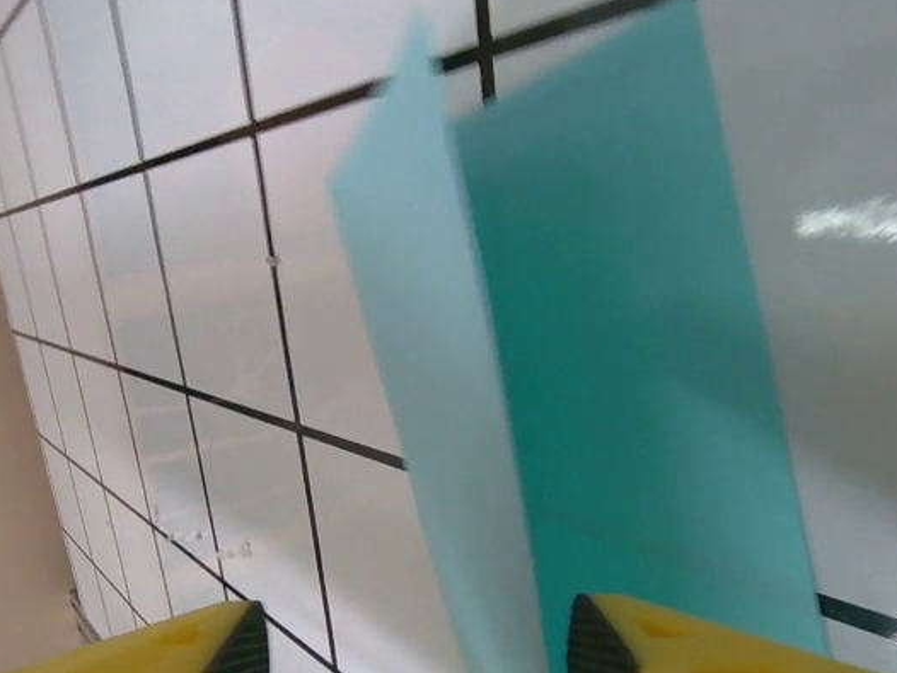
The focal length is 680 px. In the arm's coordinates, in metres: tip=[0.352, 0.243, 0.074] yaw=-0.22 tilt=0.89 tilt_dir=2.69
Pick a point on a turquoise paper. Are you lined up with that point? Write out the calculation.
Turquoise paper: pixel (633, 372)
Going straight down, the gripper lands at: (661, 498)
Error right in the image: about -0.008 m
Error up in the image: about 0.025 m
Image right, in the arm's axes = (cos(yaw), sin(yaw)) = (cos(-0.22), sin(-0.22)) = (0.976, -0.218)
Image up, in the arm's axes = (-sin(yaw), cos(yaw)) = (0.218, 0.976)
Move = error right * image right + error up * image up = -0.008 * (0.976, -0.218) + 0.025 * (0.218, 0.976) = (-0.002, 0.026) m
Goal = tip + move = (0.352, 0.243) + (-0.002, 0.026) = (0.350, 0.269) m
Distance to move = sqrt((-0.002)^2 + 0.026^2) = 0.026 m
Lined up (within 0.02 m)? 0.026 >= 0.02, so no
